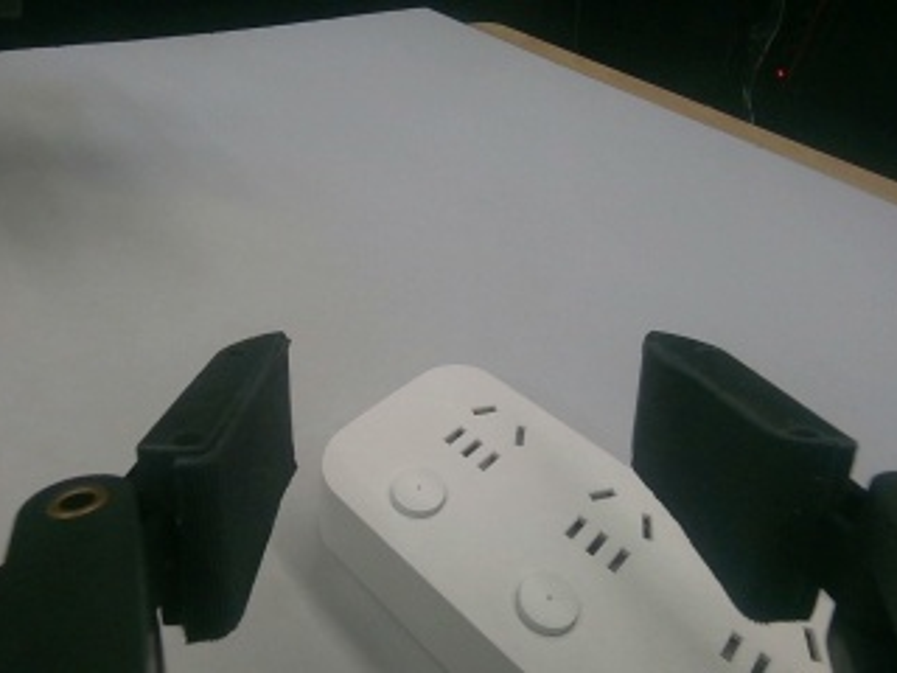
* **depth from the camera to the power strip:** 157 mm
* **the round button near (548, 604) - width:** 15 mm
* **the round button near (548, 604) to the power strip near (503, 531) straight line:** 21 mm
